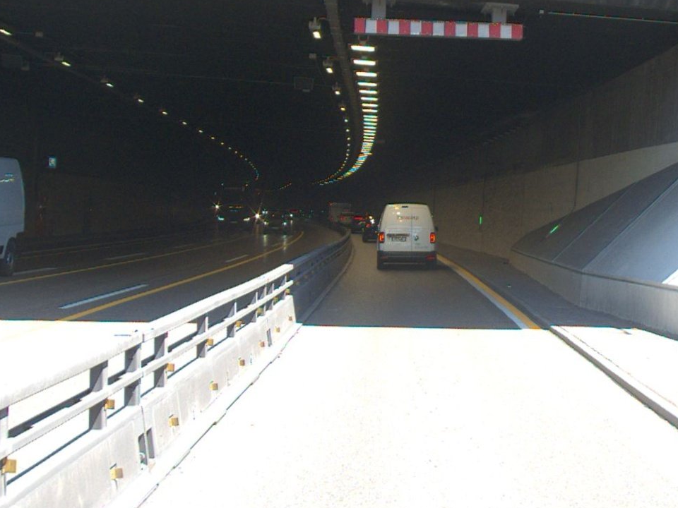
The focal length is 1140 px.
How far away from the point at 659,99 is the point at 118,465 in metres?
19.4

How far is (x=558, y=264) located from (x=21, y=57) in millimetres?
16308

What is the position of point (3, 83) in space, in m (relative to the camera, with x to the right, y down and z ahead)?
(-11.42, -5.57, 39.78)

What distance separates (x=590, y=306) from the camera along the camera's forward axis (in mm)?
18862

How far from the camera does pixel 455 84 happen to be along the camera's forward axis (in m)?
30.8

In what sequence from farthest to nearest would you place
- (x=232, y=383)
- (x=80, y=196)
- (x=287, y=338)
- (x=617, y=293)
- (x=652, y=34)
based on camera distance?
(x=80, y=196), (x=652, y=34), (x=617, y=293), (x=287, y=338), (x=232, y=383)

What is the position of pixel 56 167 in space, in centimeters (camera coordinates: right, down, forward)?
(-1316, -387, 5438)

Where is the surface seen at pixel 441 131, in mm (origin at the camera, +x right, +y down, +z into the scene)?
(4331, -4935, 47942)

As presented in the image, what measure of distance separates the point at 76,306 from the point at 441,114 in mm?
23629

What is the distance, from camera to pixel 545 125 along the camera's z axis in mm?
35985

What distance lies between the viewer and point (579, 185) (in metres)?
30.5

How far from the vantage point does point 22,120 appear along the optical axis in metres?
50.4

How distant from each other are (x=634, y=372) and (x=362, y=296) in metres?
10.9

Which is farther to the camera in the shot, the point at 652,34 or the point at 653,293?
the point at 652,34

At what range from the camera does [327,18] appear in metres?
22.2

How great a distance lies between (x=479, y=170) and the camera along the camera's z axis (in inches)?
2011

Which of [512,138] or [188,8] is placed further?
[512,138]

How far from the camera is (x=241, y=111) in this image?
149 ft

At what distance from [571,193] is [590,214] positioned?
17.2ft

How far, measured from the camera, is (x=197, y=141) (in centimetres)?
6882

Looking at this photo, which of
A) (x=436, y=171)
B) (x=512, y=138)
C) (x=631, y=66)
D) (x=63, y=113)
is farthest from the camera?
(x=436, y=171)

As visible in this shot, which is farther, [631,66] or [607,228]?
[631,66]

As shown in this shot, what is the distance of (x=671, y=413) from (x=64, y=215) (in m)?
52.3
